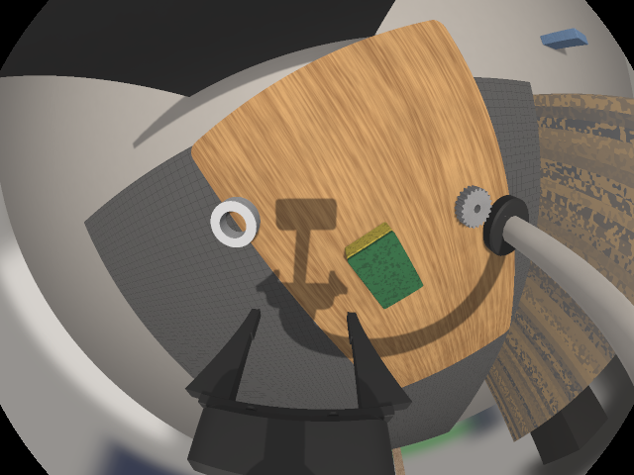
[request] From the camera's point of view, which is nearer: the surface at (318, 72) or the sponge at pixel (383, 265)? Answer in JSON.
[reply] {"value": "surface at (318, 72)"}
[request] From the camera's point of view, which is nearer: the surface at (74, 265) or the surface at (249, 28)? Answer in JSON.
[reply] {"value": "surface at (249, 28)"}
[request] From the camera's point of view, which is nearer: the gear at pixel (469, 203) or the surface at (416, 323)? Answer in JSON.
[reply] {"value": "gear at pixel (469, 203)"}
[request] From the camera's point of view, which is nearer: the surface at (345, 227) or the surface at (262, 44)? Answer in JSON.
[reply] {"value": "surface at (345, 227)"}
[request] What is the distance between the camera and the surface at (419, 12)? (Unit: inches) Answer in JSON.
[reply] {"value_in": 20.9}
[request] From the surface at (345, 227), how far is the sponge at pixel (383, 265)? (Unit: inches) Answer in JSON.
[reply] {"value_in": 2.4}
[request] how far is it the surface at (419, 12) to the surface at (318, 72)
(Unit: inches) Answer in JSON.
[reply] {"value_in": 38.6}
